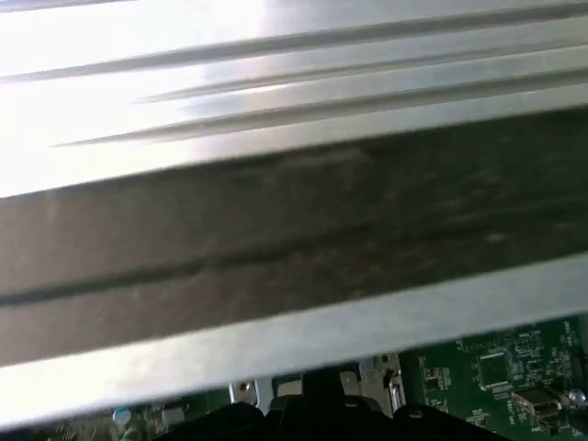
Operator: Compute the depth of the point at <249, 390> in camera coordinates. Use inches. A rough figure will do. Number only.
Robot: 7
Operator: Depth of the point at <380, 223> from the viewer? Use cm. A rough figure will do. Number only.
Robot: 3
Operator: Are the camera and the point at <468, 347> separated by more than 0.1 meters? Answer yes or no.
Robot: yes
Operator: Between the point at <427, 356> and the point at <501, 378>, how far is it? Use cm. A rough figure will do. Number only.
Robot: 4
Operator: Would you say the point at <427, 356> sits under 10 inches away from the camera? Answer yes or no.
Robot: yes
